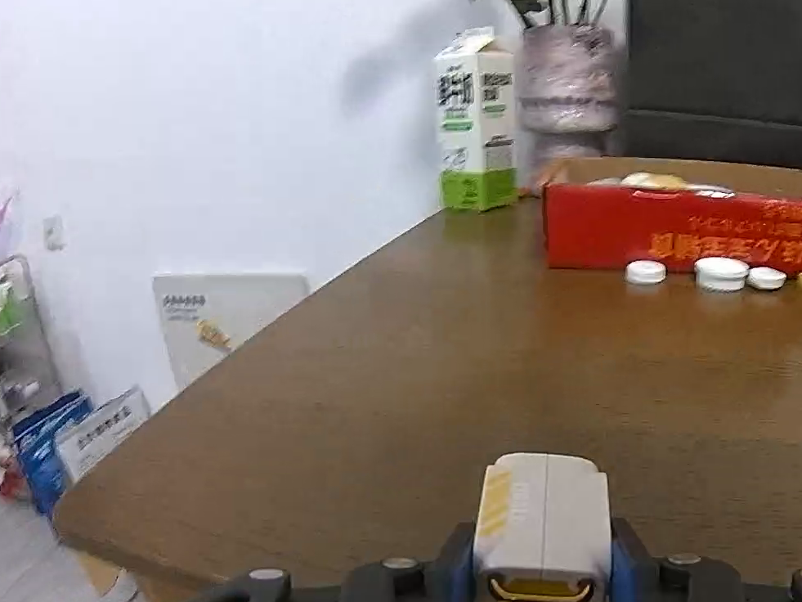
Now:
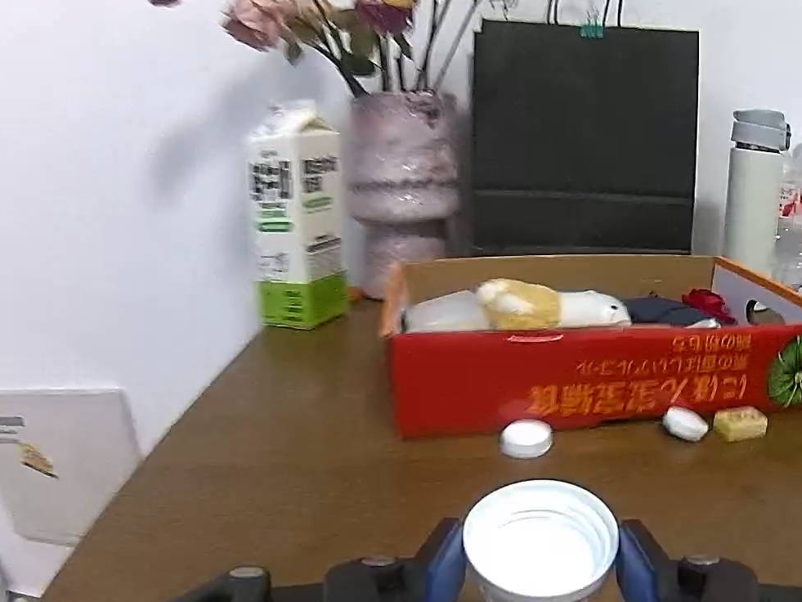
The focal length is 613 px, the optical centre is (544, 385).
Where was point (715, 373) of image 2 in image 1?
[801, 240]
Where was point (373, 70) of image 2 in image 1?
[542, 7]
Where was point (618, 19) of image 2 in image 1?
out of view
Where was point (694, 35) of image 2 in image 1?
out of view
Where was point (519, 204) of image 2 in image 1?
[665, 122]
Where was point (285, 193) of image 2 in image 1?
[467, 99]
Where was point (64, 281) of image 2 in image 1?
[258, 178]
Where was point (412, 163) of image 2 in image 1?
[575, 84]
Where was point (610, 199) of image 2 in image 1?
[743, 123]
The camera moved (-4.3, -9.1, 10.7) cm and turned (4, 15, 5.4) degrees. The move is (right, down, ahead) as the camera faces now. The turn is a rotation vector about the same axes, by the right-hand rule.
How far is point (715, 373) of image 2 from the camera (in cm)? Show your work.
Same point in image 1: (801, 240)
Lens distortion: too large to triangulate
Depth by eye ≈ 40.5 cm
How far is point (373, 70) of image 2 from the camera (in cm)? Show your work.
Same point in image 1: (542, 7)
Lens distortion: too large to triangulate
Depth by eye ≈ 58.6 cm
